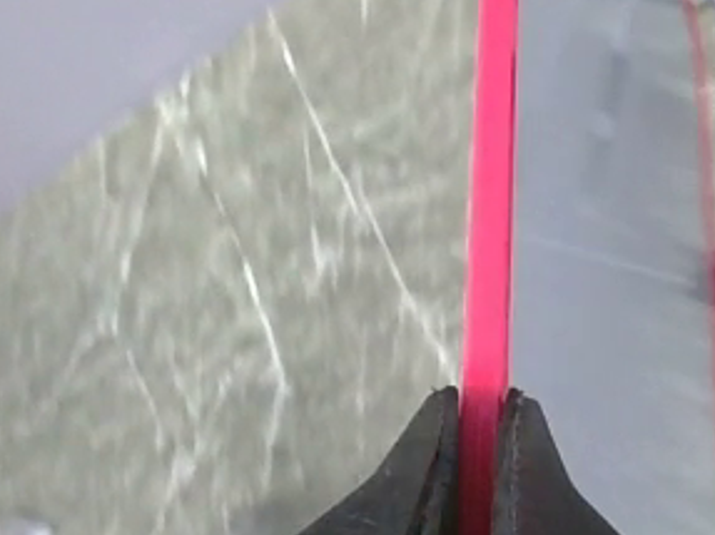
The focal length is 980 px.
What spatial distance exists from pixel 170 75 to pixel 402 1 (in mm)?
216

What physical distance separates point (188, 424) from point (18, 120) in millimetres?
272

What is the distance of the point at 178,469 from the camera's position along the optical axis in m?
0.707

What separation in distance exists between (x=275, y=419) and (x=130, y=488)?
14.8cm

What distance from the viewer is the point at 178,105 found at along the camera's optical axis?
765 millimetres

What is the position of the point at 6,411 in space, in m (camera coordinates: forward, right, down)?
(0.847, -0.282, 0.119)

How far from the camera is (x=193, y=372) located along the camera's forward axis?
2.336ft

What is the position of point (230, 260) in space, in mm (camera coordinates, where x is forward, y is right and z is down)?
(704, -86, -5)

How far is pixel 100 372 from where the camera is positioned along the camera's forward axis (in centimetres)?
77.6

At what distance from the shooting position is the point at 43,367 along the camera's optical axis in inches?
32.42

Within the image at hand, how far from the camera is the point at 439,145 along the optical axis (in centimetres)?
60.2

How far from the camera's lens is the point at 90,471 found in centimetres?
76.7

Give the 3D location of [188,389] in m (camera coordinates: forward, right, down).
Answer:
(0.711, -0.116, 0.086)

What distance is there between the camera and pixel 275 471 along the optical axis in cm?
64.9

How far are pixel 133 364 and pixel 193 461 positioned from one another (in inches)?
3.83

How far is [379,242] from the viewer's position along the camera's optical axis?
0.620 meters

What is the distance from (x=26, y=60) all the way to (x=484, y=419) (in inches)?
26.26
